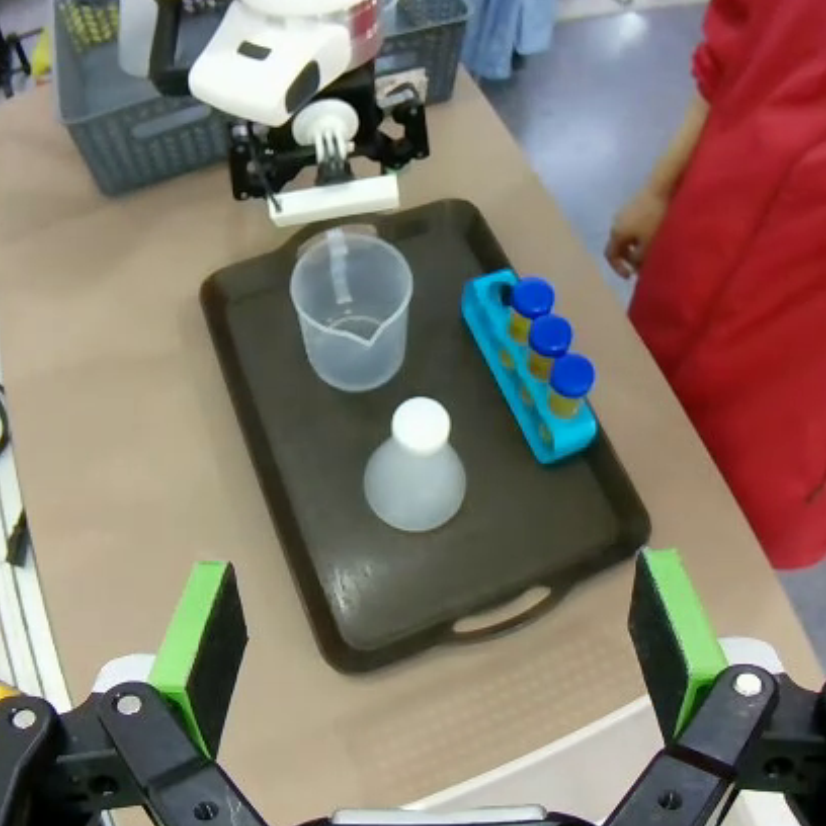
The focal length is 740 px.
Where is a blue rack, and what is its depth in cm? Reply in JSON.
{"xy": [553, 436], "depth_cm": 58.0}
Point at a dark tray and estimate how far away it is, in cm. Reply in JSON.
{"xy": [387, 594], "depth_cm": 56.9}
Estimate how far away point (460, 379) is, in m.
0.660
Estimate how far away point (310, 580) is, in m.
0.561
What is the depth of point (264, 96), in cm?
38.1
